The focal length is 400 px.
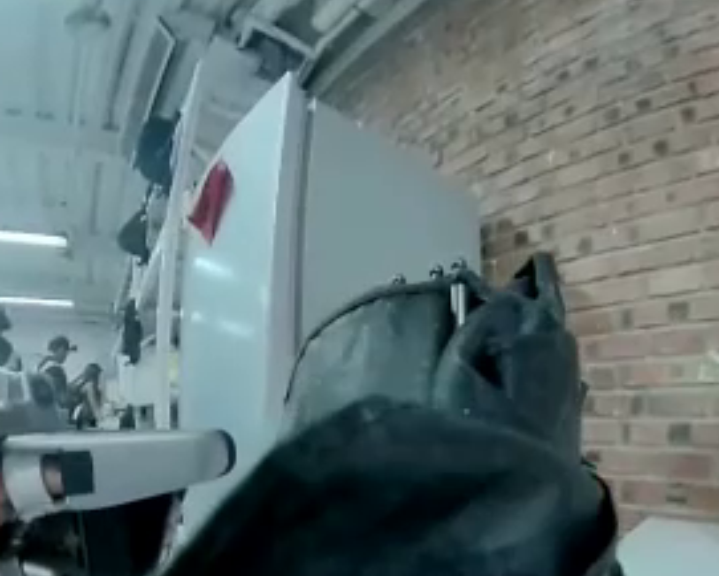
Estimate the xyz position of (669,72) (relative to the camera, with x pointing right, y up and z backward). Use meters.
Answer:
(0.646, 0.529, -0.730)

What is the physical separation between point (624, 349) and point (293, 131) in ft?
2.436

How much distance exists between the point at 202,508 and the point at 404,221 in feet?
2.340

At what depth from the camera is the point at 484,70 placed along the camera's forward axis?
121.0cm

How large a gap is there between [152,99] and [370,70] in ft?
4.050

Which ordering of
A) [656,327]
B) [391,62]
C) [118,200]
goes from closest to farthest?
[656,327]
[391,62]
[118,200]

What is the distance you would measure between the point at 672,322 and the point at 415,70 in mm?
1291

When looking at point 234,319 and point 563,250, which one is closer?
point 234,319

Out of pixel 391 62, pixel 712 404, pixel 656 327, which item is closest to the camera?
pixel 712 404

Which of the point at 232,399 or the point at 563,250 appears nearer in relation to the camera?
the point at 232,399

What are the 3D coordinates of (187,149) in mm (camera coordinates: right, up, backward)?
(-483, 400, -1144)

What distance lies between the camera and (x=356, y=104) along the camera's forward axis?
5.937 feet

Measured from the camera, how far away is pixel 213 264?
810mm

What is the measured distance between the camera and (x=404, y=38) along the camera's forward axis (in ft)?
5.292

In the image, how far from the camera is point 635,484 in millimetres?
604

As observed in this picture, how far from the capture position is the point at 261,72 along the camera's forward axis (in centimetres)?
203.9

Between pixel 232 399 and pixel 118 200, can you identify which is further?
pixel 118 200

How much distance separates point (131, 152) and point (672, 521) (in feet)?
10.728

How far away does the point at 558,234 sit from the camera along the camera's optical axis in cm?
89.4

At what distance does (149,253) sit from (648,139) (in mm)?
1792

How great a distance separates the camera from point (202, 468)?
0.530 ft

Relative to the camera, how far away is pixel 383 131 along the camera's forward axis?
5.233 ft

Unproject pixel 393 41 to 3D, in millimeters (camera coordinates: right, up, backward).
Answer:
(114, 1053, -1675)
